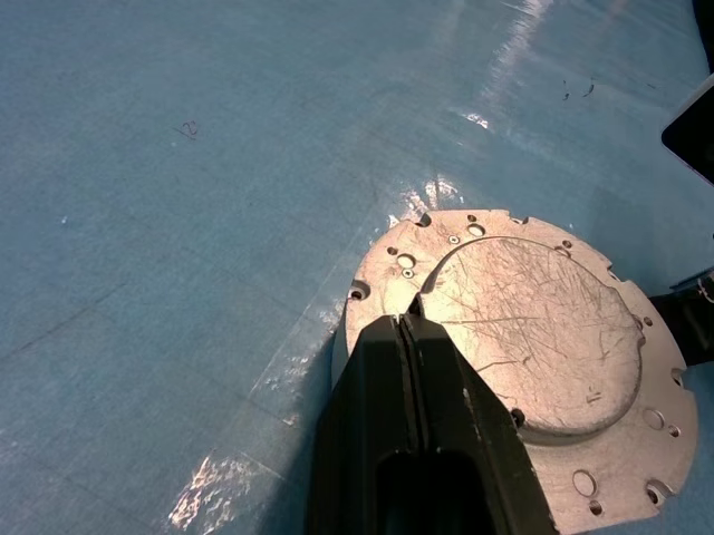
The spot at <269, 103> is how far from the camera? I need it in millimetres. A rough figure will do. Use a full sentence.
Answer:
The camera sees the spot at <269, 103> at a depth of 208 mm.
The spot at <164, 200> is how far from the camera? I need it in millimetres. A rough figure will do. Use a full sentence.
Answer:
The camera sees the spot at <164, 200> at a depth of 157 mm.
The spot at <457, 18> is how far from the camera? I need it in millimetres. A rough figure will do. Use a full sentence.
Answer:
The camera sees the spot at <457, 18> at a depth of 316 mm.
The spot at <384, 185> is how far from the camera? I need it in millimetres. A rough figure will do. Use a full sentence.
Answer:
The camera sees the spot at <384, 185> at a depth of 196 mm.
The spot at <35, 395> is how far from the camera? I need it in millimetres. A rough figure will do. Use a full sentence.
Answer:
The camera sees the spot at <35, 395> at a depth of 112 mm.
